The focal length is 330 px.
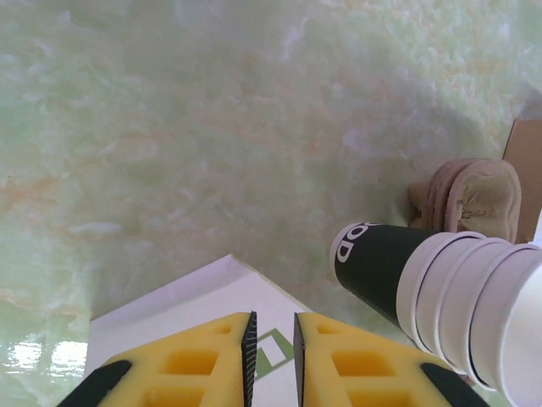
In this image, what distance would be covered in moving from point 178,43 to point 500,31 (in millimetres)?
365

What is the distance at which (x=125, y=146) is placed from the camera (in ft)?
0.733

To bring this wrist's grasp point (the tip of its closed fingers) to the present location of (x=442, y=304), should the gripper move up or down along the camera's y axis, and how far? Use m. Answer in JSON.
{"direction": "down", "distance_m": 0.028}

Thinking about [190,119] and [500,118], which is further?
[500,118]

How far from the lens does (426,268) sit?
0.205 m

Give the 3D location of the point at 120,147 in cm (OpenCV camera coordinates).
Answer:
(-10.1, -3.7, 22.2)

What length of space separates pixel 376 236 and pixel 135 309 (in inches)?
7.43

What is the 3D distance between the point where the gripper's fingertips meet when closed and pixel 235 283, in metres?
0.146

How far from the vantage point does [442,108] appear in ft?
1.143

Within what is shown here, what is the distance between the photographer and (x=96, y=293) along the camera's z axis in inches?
8.92

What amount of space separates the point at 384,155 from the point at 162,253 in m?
0.222

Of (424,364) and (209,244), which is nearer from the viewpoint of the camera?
(424,364)

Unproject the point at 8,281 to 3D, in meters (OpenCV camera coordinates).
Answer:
(-0.163, 0.048, 0.204)

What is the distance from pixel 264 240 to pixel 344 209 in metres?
0.083

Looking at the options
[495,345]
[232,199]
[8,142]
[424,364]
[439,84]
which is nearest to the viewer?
[424,364]

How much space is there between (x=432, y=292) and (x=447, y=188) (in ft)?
0.389

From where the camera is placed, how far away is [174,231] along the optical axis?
244 millimetres

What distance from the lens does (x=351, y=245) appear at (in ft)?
0.916

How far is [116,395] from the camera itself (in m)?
0.052

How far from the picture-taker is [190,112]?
239 mm

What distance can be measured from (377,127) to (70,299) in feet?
0.940

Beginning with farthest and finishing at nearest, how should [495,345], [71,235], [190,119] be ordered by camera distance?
[190,119] → [71,235] → [495,345]

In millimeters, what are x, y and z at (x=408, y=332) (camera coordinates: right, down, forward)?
(91, 85, 218)

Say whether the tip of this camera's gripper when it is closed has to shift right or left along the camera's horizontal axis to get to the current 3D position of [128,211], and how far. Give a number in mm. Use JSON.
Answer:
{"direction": "left", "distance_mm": 100}

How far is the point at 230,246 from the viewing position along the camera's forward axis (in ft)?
0.868

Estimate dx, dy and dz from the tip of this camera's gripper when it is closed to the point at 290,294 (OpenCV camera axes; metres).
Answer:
(0.016, 0.051, 0.200)

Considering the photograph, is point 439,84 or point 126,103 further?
point 439,84
